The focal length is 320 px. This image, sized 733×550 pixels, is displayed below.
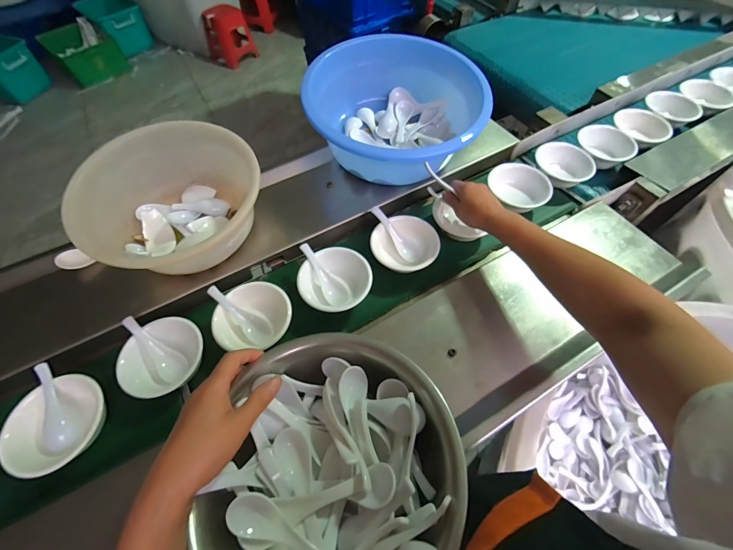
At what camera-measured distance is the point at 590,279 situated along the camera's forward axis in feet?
1.137

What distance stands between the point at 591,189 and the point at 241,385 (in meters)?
0.714

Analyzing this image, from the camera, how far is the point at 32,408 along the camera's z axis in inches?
16.30

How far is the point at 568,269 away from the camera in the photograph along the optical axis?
36.5cm

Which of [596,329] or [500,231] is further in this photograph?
[500,231]

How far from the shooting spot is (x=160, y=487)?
23.7cm

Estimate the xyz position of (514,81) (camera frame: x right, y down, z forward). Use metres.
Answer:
(0.394, -0.513, 0.859)

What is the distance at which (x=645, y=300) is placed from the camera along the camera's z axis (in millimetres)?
313

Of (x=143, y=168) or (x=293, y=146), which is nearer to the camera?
(x=143, y=168)

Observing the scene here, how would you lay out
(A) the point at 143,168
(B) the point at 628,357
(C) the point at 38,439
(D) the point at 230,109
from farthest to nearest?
1. (D) the point at 230,109
2. (A) the point at 143,168
3. (C) the point at 38,439
4. (B) the point at 628,357

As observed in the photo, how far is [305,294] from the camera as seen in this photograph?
505 millimetres

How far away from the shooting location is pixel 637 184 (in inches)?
23.63

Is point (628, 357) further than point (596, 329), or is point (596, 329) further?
point (596, 329)

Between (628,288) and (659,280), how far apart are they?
0.274m

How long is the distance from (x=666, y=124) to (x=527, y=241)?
56.7cm

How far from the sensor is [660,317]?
0.981 ft

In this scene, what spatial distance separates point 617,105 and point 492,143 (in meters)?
0.348

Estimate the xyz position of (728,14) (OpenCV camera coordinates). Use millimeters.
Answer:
(1070, -769, 958)

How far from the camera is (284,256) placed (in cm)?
55.8

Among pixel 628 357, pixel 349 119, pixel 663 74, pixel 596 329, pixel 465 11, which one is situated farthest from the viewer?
pixel 465 11

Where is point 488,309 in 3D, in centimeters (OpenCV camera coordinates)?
(22.0, 6.2, 58.4)

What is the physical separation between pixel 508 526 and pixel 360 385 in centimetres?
18.2

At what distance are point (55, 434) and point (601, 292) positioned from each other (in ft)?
2.193
